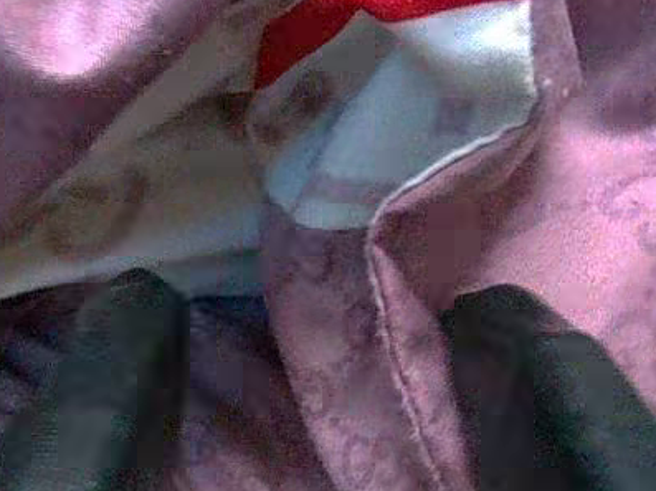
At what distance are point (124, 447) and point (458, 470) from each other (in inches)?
1.89

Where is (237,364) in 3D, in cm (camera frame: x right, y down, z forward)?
(-1.6, 2.1, 11.8)

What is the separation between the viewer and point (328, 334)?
93 millimetres

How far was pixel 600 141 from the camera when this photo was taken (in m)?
0.12

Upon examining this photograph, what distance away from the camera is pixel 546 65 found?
0.08m

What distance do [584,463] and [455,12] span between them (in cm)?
4.8

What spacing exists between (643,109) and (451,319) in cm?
5.1

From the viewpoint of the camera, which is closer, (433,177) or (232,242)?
(433,177)

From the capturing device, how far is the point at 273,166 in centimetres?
10.0

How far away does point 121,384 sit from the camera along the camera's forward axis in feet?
0.21

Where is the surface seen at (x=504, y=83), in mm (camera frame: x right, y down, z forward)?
(19, -17, 75)

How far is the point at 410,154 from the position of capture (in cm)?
8.2

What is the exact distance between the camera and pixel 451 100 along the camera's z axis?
7.9 cm

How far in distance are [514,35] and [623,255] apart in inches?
1.87

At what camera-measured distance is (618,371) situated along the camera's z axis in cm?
7.3

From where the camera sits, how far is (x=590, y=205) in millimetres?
110

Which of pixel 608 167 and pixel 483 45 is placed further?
pixel 608 167

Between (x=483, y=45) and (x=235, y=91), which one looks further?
(x=235, y=91)

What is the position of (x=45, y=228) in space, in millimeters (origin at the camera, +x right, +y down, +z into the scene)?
(-46, -3, 106)

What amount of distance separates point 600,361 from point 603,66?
0.198ft

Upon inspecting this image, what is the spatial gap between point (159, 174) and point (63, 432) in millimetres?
57
